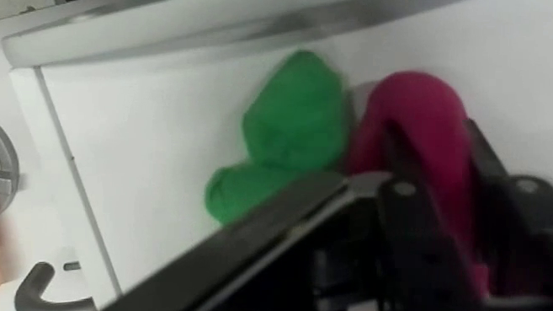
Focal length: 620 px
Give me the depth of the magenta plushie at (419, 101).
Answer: 6.3in
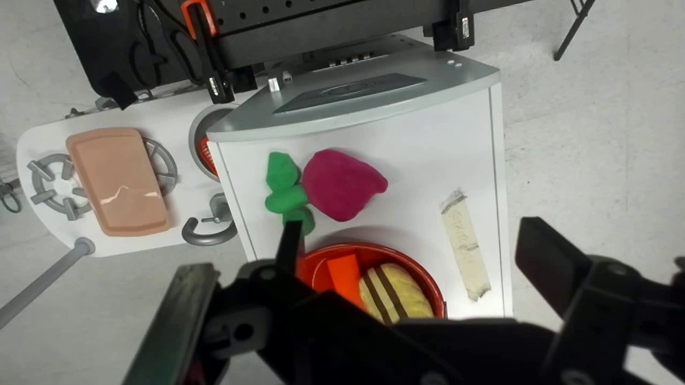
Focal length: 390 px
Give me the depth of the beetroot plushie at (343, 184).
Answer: 12.3in
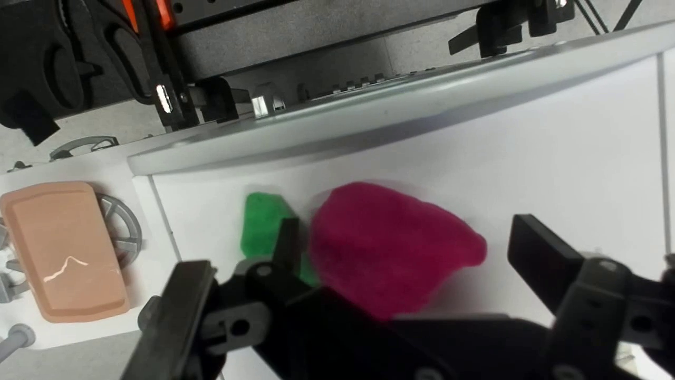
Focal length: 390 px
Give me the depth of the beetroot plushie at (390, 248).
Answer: 5.8in
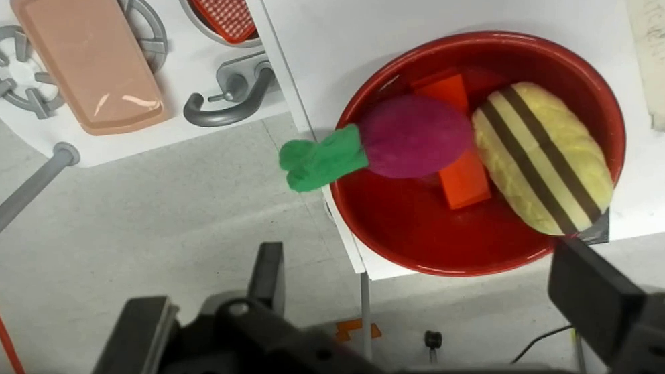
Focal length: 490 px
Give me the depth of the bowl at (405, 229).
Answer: 13.4in
